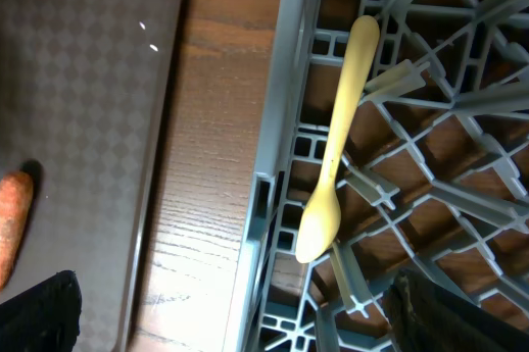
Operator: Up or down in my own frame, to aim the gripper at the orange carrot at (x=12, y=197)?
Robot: Down
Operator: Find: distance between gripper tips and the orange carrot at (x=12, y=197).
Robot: 24.1 centimeters
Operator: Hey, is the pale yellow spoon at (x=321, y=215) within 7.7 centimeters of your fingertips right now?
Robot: Nope
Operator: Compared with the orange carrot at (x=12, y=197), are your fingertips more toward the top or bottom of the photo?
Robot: Bottom
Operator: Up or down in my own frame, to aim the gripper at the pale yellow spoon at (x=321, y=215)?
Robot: Down
